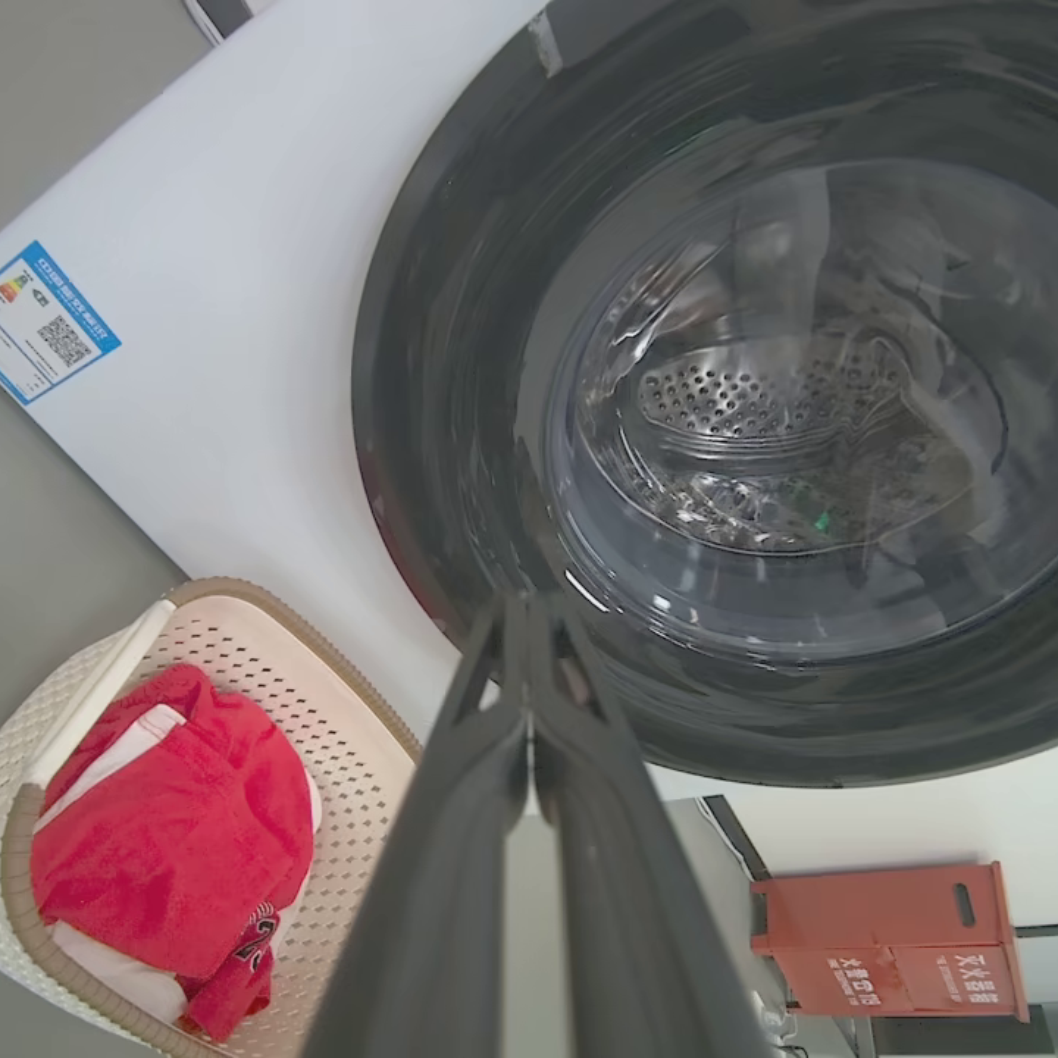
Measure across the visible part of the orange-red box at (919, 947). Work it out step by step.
Real size ≈ 36.6 cm
Edge pixels: (773, 958), (1013, 941)
Size in the image = sqrt((1013 - 773)^2 + (958 - 941)^2) = 241 px
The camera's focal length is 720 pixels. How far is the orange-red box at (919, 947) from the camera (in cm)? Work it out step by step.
Depth = focal length * real size / size in the image = 720 * 36.6 / 241 = 109.3 cm
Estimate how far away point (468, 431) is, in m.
0.39
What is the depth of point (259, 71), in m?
0.31
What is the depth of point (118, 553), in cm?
51.8
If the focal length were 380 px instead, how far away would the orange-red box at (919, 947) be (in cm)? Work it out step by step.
Depth = focal length * real size / size in the image = 380 * 36.6 / 241 = 57.7 cm
